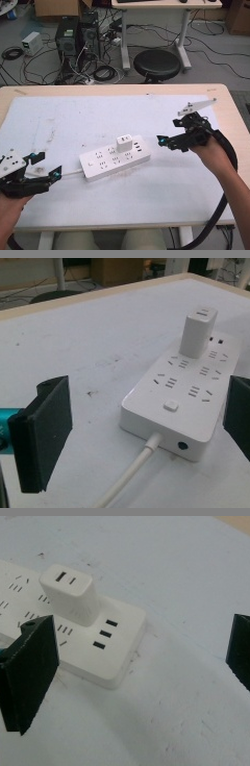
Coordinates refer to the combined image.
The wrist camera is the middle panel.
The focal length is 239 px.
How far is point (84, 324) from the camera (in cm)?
41.1
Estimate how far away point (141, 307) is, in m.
0.482
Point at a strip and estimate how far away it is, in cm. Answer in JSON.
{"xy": [180, 394], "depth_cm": 24.2}
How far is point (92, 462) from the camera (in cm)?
21.1
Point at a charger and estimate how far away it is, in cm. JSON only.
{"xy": [199, 332], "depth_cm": 27.3}
